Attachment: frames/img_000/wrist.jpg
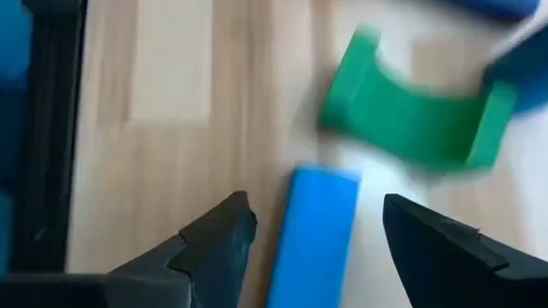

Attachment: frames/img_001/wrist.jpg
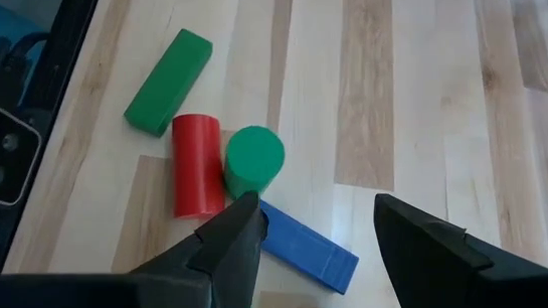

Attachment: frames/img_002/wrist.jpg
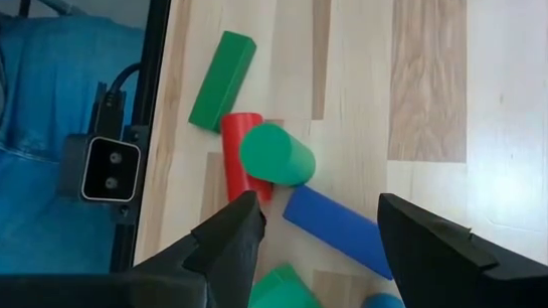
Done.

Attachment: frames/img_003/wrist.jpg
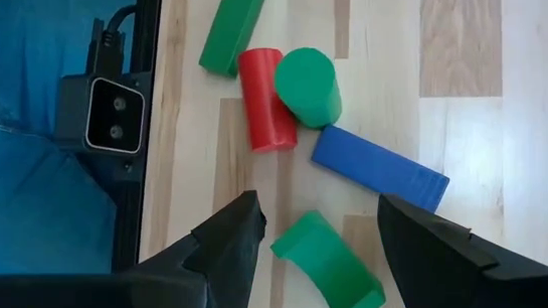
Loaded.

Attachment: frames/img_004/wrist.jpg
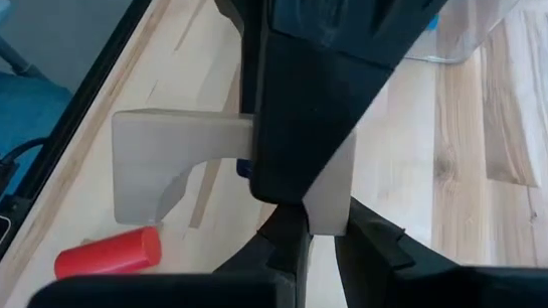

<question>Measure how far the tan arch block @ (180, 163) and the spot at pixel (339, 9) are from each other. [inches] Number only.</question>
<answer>2.1</answer>
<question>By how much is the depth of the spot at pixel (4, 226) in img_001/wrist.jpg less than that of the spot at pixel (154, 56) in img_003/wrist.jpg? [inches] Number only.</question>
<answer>2.4</answer>
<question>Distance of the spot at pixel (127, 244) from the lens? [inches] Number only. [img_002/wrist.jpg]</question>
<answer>10.2</answer>
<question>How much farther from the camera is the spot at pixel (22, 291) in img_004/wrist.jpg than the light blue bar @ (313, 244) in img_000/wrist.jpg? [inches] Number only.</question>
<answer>5.1</answer>
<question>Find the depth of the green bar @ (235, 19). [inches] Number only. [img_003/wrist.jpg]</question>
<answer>8.5</answer>
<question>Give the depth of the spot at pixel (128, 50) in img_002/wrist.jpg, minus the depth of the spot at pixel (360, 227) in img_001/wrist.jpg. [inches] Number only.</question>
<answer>13.9</answer>
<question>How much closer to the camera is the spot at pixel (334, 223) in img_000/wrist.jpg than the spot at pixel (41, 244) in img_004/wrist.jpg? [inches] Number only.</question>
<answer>5.7</answer>
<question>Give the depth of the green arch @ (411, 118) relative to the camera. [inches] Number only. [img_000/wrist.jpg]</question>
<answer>4.9</answer>
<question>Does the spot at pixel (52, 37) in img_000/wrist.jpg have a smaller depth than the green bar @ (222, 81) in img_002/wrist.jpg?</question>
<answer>Yes.</answer>
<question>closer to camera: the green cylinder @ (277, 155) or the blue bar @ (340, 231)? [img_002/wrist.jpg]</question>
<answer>green cylinder</answer>
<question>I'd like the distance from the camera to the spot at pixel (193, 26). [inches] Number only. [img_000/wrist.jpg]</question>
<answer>5.6</answer>
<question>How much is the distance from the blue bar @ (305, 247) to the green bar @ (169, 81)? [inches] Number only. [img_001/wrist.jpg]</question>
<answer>5.4</answer>
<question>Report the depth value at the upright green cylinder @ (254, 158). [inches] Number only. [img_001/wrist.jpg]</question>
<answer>6.4</answer>
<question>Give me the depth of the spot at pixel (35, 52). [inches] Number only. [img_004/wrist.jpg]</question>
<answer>57.0</answer>
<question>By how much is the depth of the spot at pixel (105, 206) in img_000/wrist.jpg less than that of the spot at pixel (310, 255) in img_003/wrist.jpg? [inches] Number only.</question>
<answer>2.3</answer>
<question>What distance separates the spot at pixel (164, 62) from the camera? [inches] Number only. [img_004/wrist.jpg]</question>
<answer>13.3</answer>
